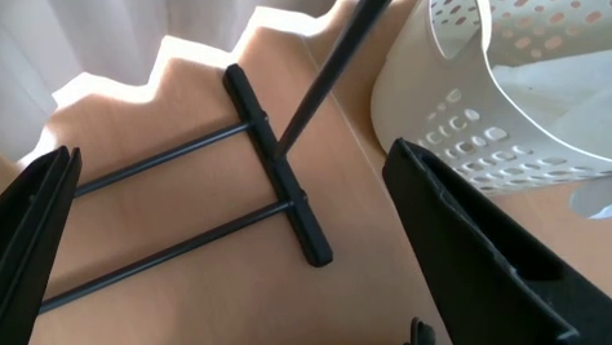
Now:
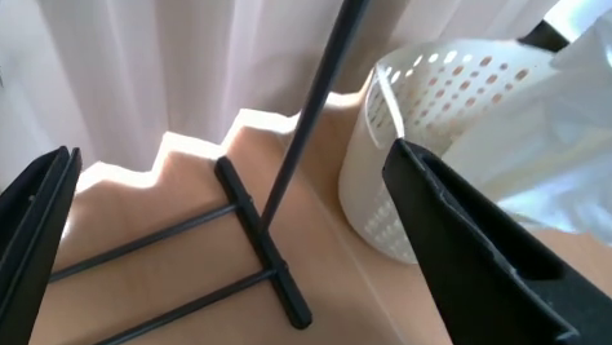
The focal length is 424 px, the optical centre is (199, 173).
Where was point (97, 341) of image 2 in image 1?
[90, 279]
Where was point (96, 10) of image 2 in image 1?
out of view
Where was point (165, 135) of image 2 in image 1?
[164, 39]
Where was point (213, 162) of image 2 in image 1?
[222, 71]
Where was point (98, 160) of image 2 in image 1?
[85, 71]
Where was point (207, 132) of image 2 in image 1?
[215, 37]
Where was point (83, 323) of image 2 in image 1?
[73, 259]
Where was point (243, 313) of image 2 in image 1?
[254, 249]
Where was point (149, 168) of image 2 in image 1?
[144, 81]
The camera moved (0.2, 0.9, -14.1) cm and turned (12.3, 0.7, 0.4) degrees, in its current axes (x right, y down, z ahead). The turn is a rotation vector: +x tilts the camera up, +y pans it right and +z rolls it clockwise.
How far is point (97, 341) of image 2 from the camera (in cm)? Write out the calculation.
In image 1: (90, 279)
Lens distortion: small
With the camera's turn undone = (90, 279) rotated by (-12.3, -0.7, -0.4) degrees = (76, 384)
Parallax in y = 384 - 341 = 43 px
Pixels from centre = 384 - 173 = 211 px
Depth = (focal length * move down - pixels from centre * move ahead) / parallax = (424 * 0.9 - 211 * (-14.1)) / 43 = (381.6 - (-2975.1)) / 43 = 3356.7 / 43 = 78.1 cm
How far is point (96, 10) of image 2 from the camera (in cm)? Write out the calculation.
In image 1: out of view, so can't triangulate
Depth by eye: about 54.7 cm
